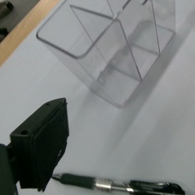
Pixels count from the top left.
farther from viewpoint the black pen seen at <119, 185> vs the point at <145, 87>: the point at <145, 87>
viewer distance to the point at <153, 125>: 185 mm
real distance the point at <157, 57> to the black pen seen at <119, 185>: 153 mm
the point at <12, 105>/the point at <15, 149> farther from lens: the point at <12, 105>
